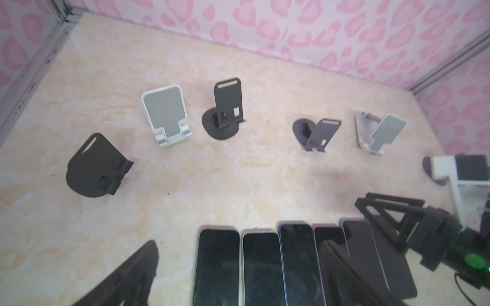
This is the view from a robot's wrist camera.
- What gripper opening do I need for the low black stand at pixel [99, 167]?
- Around 8.0 centimetres.
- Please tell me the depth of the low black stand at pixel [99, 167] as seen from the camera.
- Around 24.8 centimetres.
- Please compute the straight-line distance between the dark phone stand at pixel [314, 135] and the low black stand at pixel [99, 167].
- Around 40.5 centimetres.
